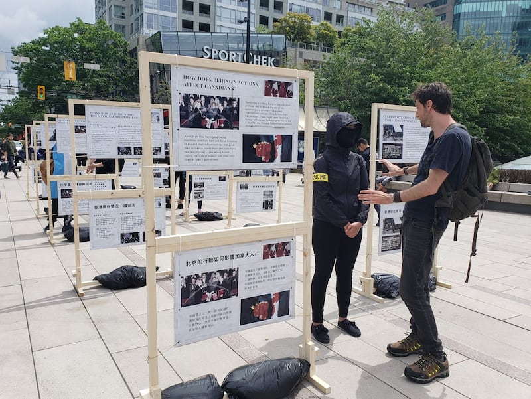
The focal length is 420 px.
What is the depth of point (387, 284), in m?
4.840
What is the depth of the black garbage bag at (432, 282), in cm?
502.0
